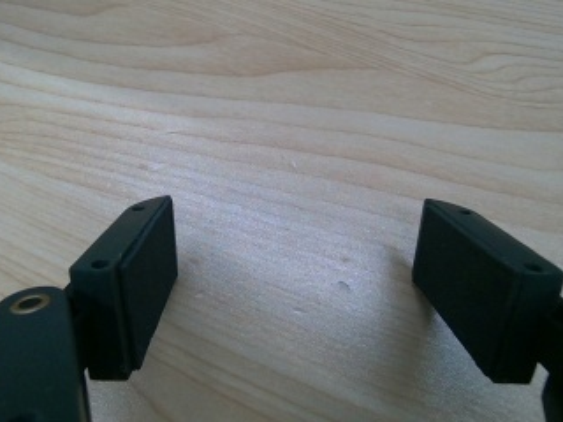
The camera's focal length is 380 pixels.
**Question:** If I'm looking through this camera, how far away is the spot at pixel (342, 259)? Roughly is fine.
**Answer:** roughly 4 inches

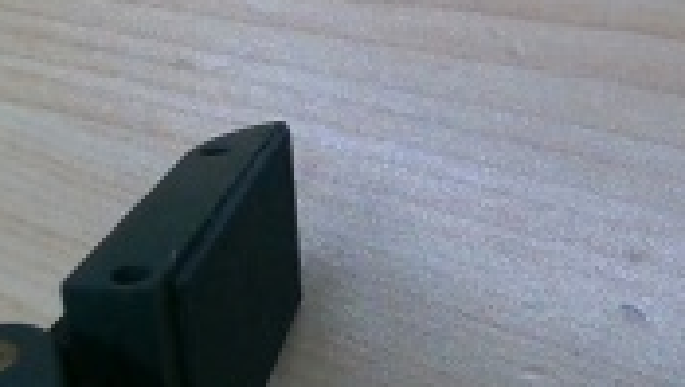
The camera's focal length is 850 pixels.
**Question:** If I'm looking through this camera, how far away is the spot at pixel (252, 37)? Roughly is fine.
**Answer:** roughly 5 inches

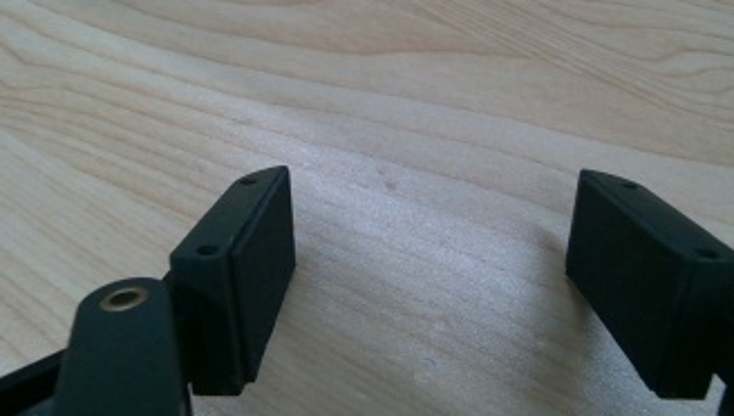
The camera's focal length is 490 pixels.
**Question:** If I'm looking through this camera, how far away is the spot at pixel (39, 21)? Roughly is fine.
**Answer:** roughly 6 inches

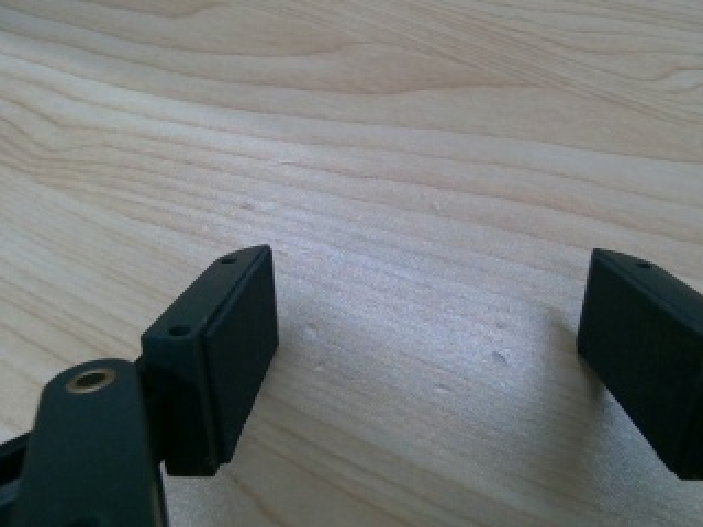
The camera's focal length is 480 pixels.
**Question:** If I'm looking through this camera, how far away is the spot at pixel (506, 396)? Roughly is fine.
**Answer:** roughly 4 inches

